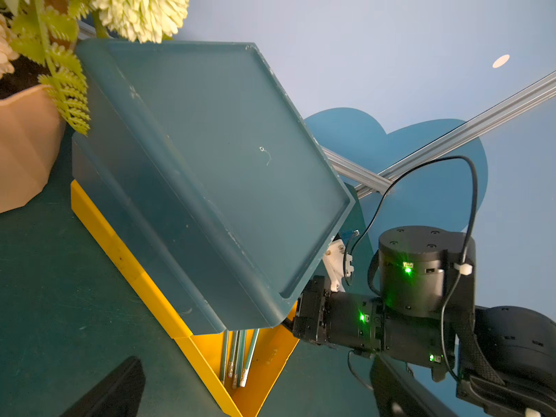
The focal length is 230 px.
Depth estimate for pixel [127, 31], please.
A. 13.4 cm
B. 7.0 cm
A
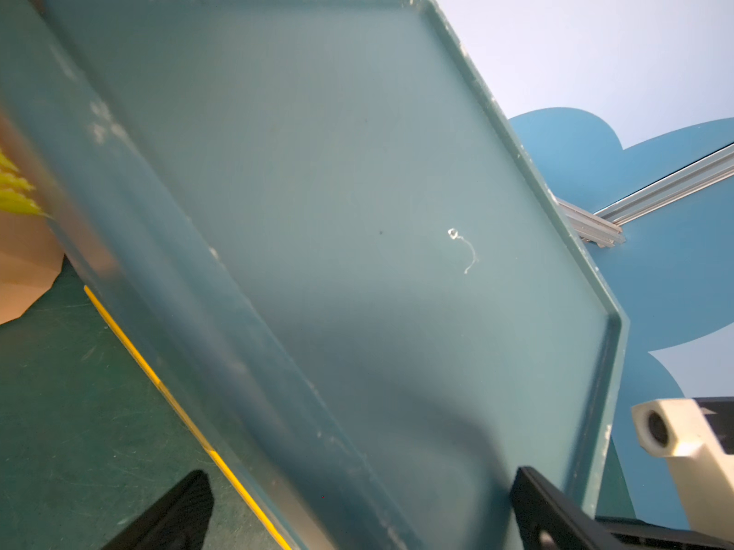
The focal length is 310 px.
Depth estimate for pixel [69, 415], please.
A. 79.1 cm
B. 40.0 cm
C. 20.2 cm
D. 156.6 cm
C
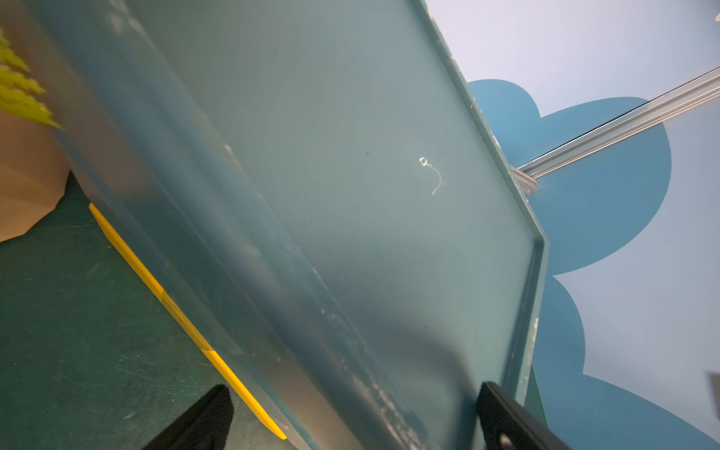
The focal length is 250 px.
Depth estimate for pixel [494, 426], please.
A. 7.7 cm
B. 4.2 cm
A
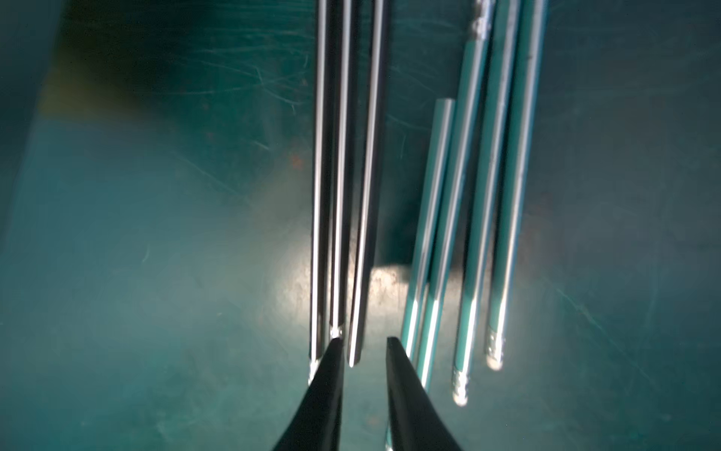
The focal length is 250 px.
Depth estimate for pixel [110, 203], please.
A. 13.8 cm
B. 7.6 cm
A
